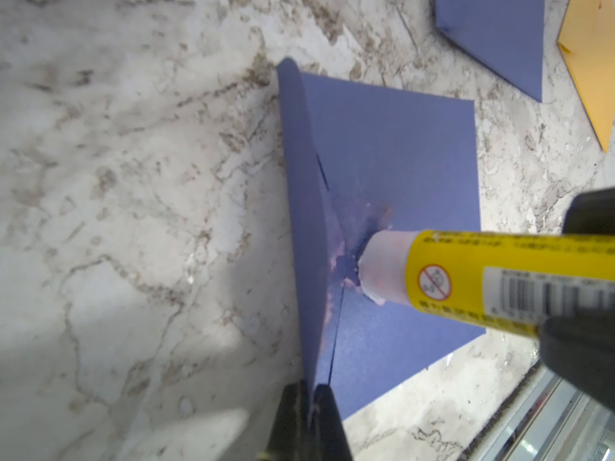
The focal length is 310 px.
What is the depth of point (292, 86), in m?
0.088
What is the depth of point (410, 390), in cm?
12.7
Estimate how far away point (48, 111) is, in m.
0.065
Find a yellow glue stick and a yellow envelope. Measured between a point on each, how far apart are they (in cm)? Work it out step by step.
Yellow glue stick: pixel (501, 281), depth ≈ 6.6 cm
Yellow envelope: pixel (592, 40), depth ≈ 23.3 cm
Offset across the image ≈ 22.8 cm
Depth offset = 23.3 − 6.6 = 16.7 cm
Total distance = √(offset across the image² + depth offset²) = √(22.8² + 16.7²) = 28.3 cm
